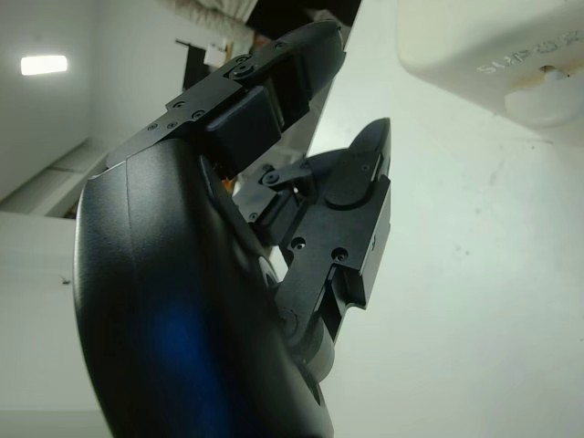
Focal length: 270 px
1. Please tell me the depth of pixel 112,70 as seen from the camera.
312.4 cm
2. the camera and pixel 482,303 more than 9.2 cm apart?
yes
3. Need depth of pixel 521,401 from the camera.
17.3 cm
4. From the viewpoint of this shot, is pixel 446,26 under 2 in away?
no
